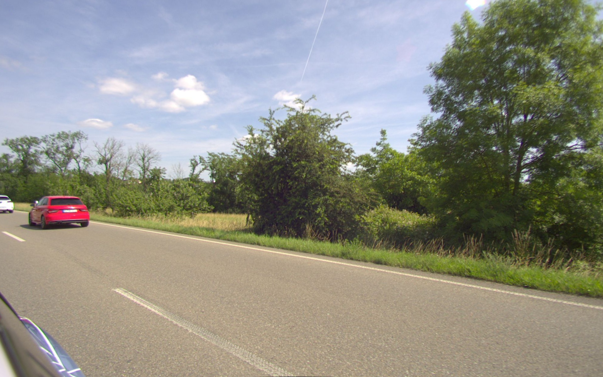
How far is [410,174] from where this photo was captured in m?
24.6

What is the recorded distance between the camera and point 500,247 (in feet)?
36.4

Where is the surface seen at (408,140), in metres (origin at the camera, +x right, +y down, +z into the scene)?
(9.48, -3.90, 26.58)

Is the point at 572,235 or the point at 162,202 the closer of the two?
the point at 572,235

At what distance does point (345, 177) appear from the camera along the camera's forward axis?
1347 centimetres

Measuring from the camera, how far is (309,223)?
38.7 feet

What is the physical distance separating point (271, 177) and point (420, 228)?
9767 mm

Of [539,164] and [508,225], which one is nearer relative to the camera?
[508,225]

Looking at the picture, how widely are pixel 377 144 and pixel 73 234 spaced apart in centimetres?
2210

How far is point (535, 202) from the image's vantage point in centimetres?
1263

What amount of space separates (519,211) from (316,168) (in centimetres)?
900

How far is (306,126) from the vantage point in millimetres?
11323

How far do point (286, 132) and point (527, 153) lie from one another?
9194mm

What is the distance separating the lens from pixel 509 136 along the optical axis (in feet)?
37.9

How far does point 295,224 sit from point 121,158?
267 ft

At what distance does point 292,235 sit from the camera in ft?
42.7

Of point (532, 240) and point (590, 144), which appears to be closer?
point (532, 240)

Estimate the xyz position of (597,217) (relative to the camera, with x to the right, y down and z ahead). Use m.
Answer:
(10.23, 1.00, 10.65)

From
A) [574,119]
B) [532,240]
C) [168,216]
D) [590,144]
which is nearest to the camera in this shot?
[574,119]

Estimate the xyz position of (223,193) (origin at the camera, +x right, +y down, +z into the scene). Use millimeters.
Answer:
(-17695, 1420, 75792)

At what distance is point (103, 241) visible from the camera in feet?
33.7

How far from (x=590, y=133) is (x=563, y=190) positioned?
122 inches

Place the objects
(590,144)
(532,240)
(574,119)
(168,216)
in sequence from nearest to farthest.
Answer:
(574,119), (532,240), (590,144), (168,216)
